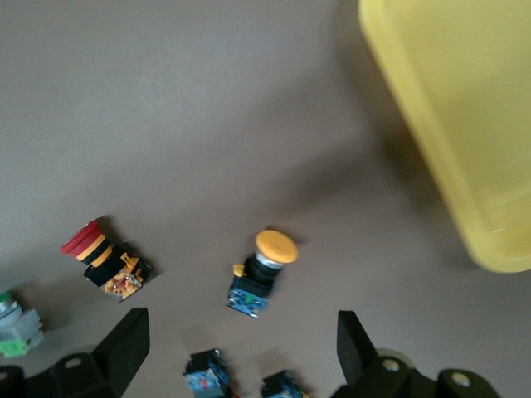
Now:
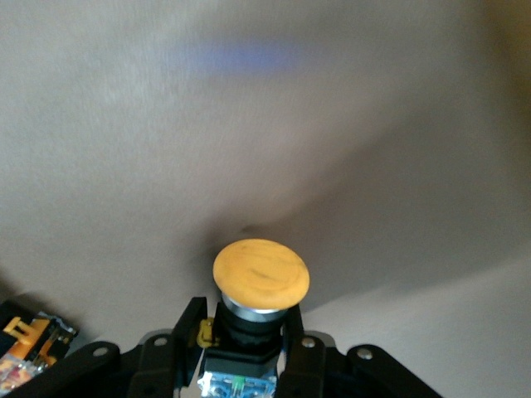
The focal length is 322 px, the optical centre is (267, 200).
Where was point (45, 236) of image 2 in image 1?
[145, 208]
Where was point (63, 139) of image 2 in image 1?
[166, 157]
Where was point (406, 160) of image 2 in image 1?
[335, 176]
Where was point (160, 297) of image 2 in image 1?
[203, 247]
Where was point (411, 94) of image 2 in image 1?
[335, 145]
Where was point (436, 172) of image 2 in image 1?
[350, 182]
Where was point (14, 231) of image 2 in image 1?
[130, 204]
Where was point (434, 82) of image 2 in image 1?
[346, 140]
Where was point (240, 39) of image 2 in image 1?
[256, 117]
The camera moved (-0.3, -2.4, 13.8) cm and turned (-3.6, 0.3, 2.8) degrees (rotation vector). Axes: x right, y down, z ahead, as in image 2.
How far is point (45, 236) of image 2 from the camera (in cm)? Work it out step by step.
In image 1: (145, 208)
Lens distortion: small
With the camera's turn undone = (145, 208) rotated by (3.6, -0.3, -2.8) degrees = (143, 194)
Disparity in x = 143 − 45 = 98 px
Pixels from centre = 143 − 267 = -124 px
Depth = (focal length × move right − pixels from centre × move ahead) / disparity = (322 × (-0.3) − (-124) × 13.8) / 98 = (-96.6 − (-1711.2)) / 98 = 1614.6 / 98 = 16.5 cm
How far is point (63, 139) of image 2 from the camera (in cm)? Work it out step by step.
In image 1: (166, 157)
Lens distortion: small
With the camera's turn undone = (166, 157) rotated by (3.6, -0.3, -2.8) degrees = (161, 141)
Disparity in x = 161 − 63 = 98 px
Pixels from centre = 161 − 267 = -106 px
Depth = (focal length × move right − pixels from centre × move ahead) / disparity = (322 × (-0.3) − (-106) × 13.8) / 98 = (-96.6 − (-1462.8)) / 98 = 1366.2 / 98 = 13.9 cm
